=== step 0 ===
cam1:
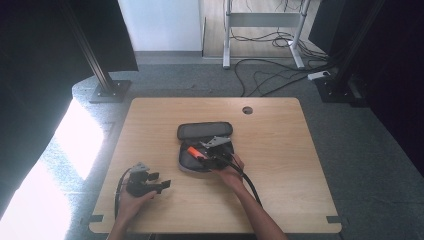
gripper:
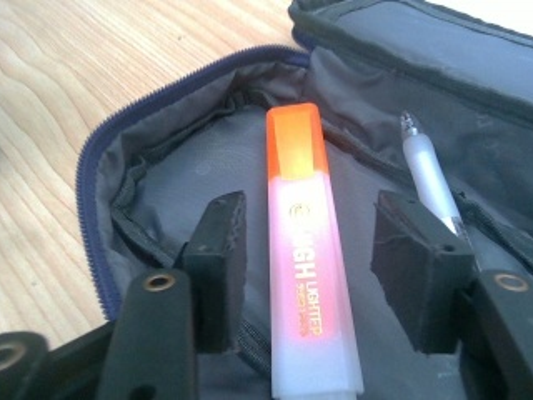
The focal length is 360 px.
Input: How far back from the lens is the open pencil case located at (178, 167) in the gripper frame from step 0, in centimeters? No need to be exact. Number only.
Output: 17
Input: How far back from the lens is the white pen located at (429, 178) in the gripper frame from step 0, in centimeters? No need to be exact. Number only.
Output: 14
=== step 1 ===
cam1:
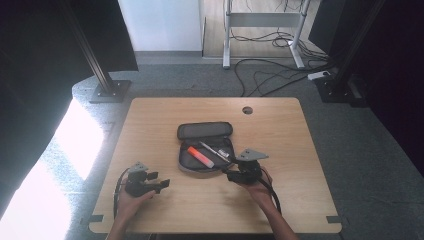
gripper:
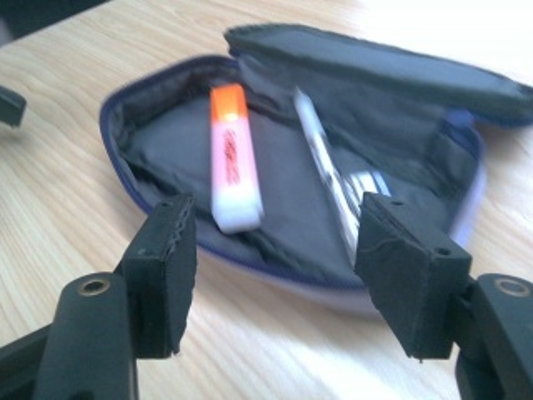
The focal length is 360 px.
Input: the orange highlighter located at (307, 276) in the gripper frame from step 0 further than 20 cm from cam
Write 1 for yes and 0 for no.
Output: 0
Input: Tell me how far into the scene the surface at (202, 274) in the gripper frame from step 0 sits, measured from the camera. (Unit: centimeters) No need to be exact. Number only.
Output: 7
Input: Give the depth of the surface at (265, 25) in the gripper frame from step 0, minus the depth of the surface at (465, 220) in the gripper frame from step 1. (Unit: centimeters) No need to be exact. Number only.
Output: 8
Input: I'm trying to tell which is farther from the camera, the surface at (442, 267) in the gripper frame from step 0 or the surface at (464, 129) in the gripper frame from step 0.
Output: surface at (464, 129) in the gripper frame from step 0
